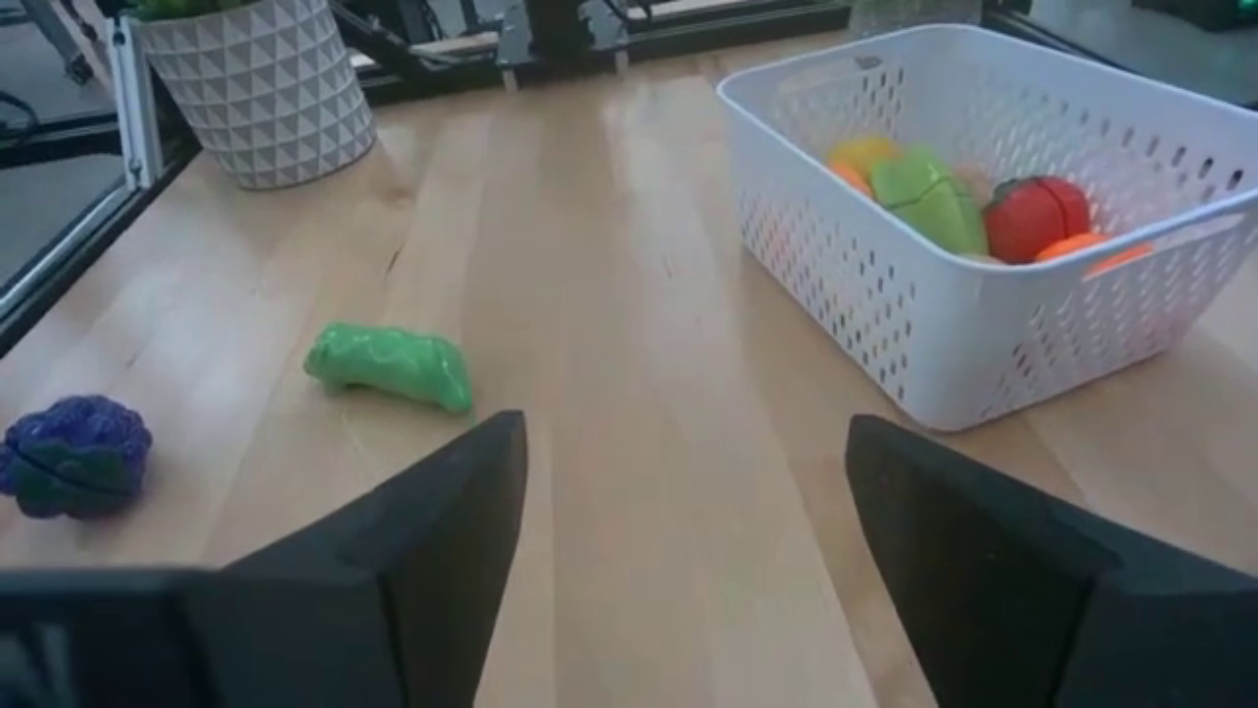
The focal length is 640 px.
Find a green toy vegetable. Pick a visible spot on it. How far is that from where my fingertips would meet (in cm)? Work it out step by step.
Where the fingertips would meet: at (688, 458), depth ≈ 10.9 cm
Green toy vegetable: at (390, 360), depth ≈ 28.8 cm
Forward = object depth − fingertip depth = 28.8 − 10.9 = 17.9 cm
Right of the fingertips ≈ -11.8 cm
Down from the fingertips ≈ -1.3 cm
Distance = √(forward² + right² + down²) = √(17.9² + (-11.8)² + (-1.3)²) = 21.5 cm
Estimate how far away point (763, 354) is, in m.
0.296
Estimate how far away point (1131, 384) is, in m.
0.256
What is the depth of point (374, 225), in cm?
43.7
